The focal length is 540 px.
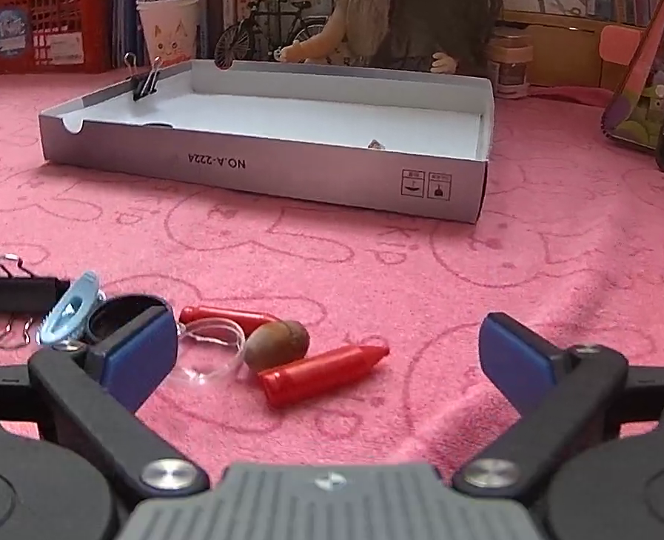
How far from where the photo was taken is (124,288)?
9.18 inches

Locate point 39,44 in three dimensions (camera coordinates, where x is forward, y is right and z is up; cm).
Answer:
(68.2, -43.5, 31.6)

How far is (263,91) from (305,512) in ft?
1.679

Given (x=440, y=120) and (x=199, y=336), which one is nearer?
(x=199, y=336)

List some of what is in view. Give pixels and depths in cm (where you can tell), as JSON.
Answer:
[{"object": "clear ring", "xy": [208, 353]}, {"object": "red crayon", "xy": [324, 371], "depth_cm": 18.2}]

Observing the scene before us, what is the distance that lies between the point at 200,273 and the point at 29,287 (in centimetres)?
7.8

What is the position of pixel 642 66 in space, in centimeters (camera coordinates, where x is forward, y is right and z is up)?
(37.7, 25.5, 15.7)

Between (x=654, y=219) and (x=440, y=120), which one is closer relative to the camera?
(x=654, y=219)

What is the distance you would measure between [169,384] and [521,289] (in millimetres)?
154

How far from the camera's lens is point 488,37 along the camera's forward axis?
0.508 m

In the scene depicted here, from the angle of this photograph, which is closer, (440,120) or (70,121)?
(70,121)

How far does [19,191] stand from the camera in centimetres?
31.6

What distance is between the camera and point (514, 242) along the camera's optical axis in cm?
27.6

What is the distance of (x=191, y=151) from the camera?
31.7cm

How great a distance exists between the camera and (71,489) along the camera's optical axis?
54 mm

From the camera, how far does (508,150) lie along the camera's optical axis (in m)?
0.404

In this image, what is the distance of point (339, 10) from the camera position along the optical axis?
1.793 ft

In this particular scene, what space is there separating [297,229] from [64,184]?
16.5 cm
